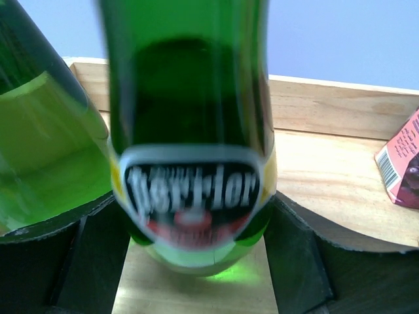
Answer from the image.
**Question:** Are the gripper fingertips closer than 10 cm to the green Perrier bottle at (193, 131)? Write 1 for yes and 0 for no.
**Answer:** 1

